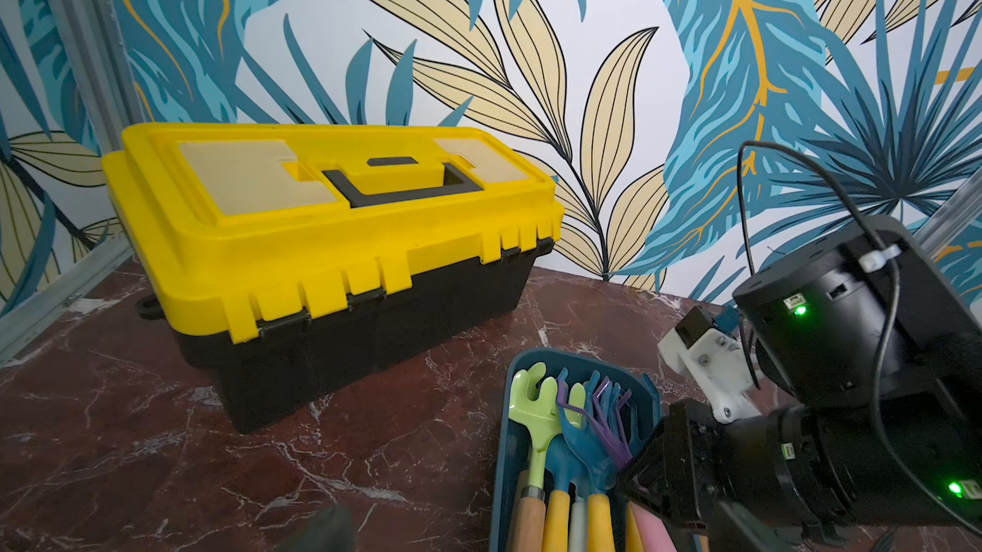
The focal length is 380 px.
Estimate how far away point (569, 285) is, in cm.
62.7
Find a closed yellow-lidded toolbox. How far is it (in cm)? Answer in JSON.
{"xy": [316, 228], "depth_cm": 24.3}
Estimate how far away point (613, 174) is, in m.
0.56
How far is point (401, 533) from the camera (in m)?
0.29
